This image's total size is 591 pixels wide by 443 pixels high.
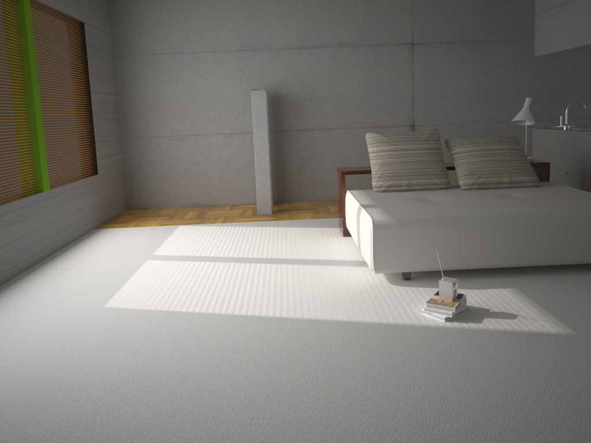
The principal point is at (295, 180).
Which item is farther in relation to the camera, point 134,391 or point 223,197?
point 223,197

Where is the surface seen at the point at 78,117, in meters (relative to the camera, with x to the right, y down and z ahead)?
(-2.85, -0.83, 6.71)

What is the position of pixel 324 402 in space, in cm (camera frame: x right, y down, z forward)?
(13, 104, 238)

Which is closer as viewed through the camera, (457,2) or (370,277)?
(370,277)

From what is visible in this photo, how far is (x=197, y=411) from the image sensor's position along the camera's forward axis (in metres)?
2.35

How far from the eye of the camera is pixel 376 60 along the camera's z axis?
7.65m

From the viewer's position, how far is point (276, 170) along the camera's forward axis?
25.7 feet

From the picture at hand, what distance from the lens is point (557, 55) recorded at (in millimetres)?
6610

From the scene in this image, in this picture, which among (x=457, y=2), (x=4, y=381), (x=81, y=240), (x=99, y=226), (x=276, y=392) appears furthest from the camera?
(x=457, y=2)

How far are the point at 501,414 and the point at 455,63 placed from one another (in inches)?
248

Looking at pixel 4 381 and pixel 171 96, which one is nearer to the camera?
pixel 4 381

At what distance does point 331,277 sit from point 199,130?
423 centimetres

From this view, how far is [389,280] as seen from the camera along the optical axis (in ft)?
13.3

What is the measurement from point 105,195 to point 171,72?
6.81ft

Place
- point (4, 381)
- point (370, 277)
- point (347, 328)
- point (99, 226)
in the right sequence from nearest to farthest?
1. point (4, 381)
2. point (347, 328)
3. point (370, 277)
4. point (99, 226)

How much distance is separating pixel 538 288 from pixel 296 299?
1.78m

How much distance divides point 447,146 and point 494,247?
1.77 metres

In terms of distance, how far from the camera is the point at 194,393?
2507 millimetres

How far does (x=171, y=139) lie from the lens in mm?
7731

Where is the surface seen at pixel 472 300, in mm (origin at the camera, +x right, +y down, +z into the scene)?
(1237, 836, 3567)

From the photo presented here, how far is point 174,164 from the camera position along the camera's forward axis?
306 inches

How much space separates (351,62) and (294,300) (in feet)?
15.8

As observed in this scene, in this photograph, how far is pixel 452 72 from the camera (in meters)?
7.70
